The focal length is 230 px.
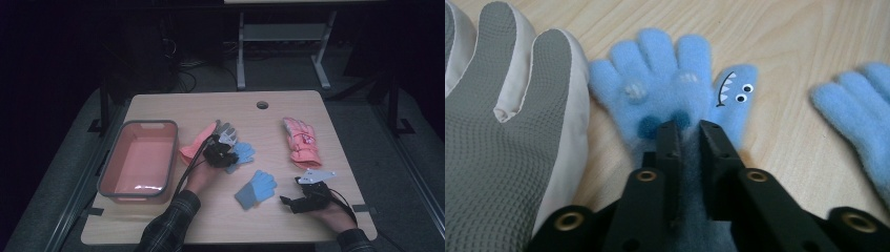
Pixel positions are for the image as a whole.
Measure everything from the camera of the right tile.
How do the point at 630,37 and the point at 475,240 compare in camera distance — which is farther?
the point at 630,37

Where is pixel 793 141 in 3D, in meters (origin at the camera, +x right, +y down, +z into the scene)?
(0.067, 0.008, 0.121)

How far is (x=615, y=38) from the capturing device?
14.6 centimetres

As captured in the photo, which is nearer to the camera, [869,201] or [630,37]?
[869,201]

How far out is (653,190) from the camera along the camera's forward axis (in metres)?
0.063

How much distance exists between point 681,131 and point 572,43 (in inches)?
2.64

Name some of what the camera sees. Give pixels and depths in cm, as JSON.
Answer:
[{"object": "grey-palmed glove", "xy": [497, 131], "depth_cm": 8.7}]

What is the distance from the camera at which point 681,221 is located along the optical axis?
84 millimetres

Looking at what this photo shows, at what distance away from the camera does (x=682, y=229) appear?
0.083 m

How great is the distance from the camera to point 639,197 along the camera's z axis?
0.061 m

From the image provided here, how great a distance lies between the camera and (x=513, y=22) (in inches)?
4.34

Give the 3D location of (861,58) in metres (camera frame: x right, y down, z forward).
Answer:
(0.127, -0.045, 0.148)

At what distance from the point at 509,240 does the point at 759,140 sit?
4.44 inches

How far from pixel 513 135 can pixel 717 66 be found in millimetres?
108

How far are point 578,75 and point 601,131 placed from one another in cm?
2.9

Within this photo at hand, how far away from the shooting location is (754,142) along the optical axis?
0.119 meters

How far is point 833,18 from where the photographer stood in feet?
0.537
